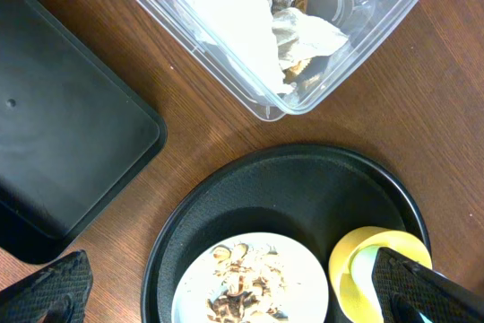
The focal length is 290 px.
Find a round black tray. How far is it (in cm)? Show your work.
Position in the image: (304, 192)
Edge pixels: (150, 255), (401, 184)
Size in the image = √((401 - 150)² + (255 - 184)²) = 261 px
Actual size ≈ 30.6 cm
Distance = focal length · actual size / size in the image = 290 · 30.6 / 261 = 34.0 cm
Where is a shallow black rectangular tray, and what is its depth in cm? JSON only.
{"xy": [57, 135], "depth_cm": 29.2}
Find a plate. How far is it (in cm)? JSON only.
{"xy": [304, 305], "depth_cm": 36.4}
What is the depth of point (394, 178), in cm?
35.0
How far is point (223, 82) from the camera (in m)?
0.315
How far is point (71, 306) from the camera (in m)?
0.084
